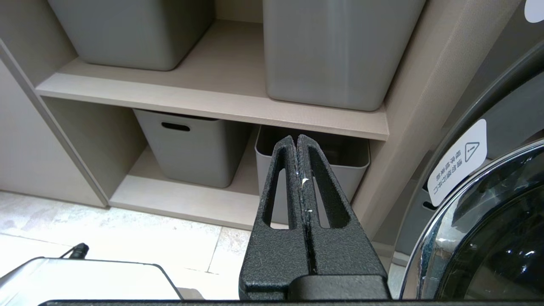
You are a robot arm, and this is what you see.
In the depth comparison of the spot at x=174, y=116 and the spot at x=78, y=279, the closer one is the spot at x=78, y=279.
Comparing the spot at x=86, y=168 with the spot at x=454, y=190, the nearer to the camera is the spot at x=454, y=190.
The z-distance from the camera to the spot at x=142, y=23 is 0.536 m.
The Euclidean distance from the spot at x=222, y=108 to the spot at x=142, y=23 measures 0.230 m.
